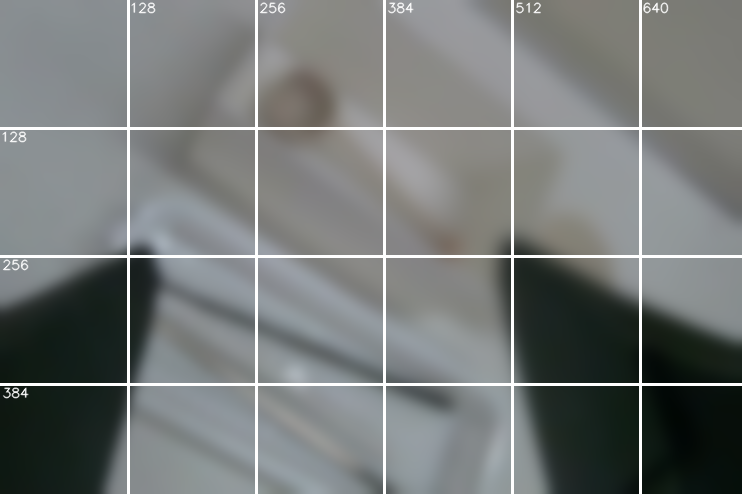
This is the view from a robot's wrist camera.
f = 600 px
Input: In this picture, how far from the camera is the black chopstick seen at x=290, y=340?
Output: 37.6 cm
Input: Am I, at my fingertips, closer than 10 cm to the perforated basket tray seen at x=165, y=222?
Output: no
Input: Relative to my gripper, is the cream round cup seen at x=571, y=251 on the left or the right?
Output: right
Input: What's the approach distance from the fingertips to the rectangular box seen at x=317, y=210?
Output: 12.9 cm
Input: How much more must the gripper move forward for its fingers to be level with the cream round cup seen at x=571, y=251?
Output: 14.8 cm
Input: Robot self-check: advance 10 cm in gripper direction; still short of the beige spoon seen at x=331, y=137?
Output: yes
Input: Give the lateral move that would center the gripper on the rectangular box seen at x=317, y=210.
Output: 1.2 cm left
